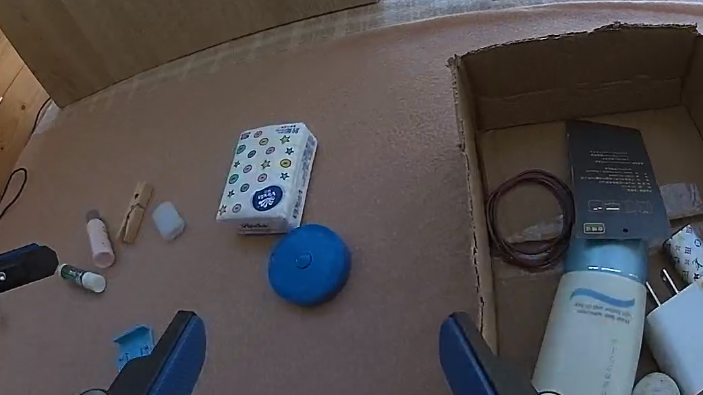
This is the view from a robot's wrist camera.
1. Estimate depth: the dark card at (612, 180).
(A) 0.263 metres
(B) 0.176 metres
(B) 0.176 metres
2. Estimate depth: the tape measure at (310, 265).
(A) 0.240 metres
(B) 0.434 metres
(A) 0.240 metres
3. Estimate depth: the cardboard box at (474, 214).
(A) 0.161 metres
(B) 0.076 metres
(A) 0.161 metres
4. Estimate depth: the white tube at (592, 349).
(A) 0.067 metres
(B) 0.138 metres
(B) 0.138 metres
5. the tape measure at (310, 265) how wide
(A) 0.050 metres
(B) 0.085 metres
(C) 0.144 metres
(A) 0.050 metres
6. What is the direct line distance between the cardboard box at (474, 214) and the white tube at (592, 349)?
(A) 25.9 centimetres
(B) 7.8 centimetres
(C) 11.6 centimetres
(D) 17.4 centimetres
(B) 7.8 centimetres
